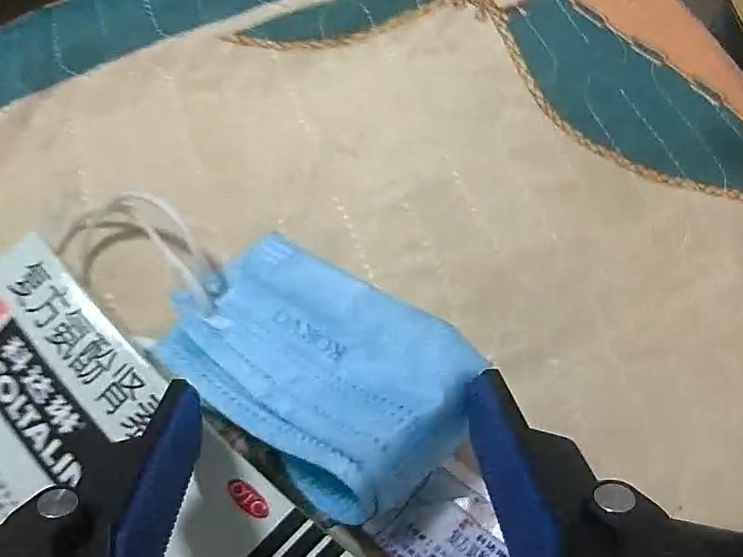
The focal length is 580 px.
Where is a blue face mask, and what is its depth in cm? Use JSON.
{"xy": [327, 369], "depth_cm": 12.6}
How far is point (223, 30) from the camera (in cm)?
19.3
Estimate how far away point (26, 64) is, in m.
0.187
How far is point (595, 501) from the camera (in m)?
0.073
